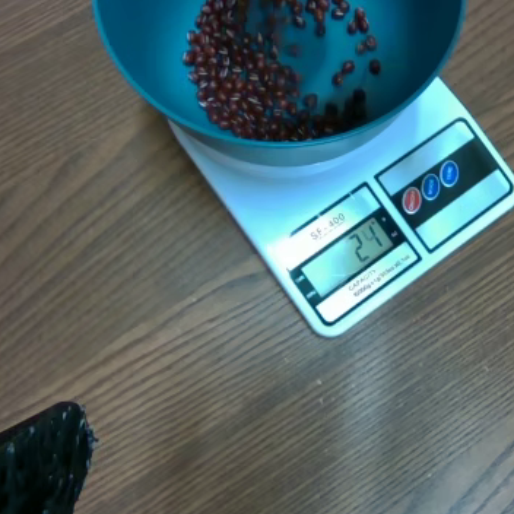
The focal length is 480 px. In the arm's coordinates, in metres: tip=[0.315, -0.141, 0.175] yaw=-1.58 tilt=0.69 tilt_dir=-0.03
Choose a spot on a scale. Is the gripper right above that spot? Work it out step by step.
Scale: at (354, 222)
Where the gripper would land: (313, 394)
Gap right in the image ≈ 0.021 m
Gap up in the image ≈ 0.096 m
Image right, in the arm's axes = (cos(yaw), sin(yaw)) = (cos(-1.58), sin(-1.58)) = (-0.009, -1.000)
Image up, in the arm's axes = (-sin(yaw), cos(yaw)) = (1.000, -0.009)
Move = gap right × image right + gap up × image up = 0.021 × (-0.009, -1.000) + 0.096 × (1.000, -0.009) = (0.096, -0.022) m
New position = tip + move = (0.315, -0.141) + (0.096, -0.022) = (0.411, -0.163) m
Distance to move = √(0.096² + (-0.022)²) = 0.098 m
Lined up (within 0.02 m)? 0.098 ≥ 0.02, so no
